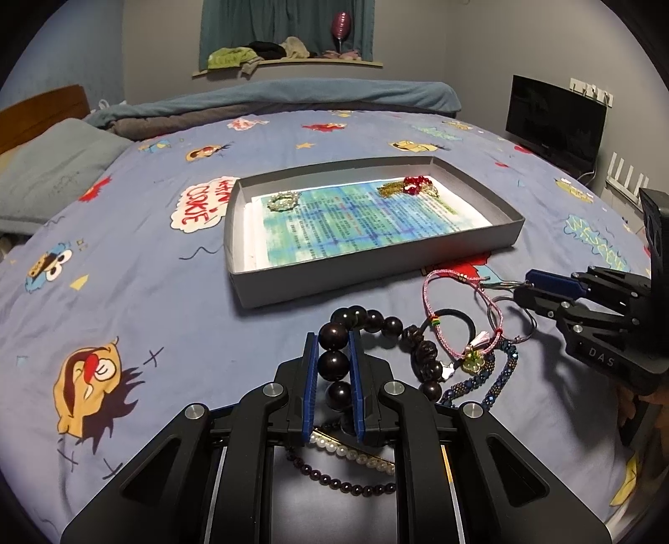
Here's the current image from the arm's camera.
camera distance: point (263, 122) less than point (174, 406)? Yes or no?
no
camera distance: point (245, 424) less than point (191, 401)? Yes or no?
yes
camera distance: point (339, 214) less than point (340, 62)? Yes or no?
yes
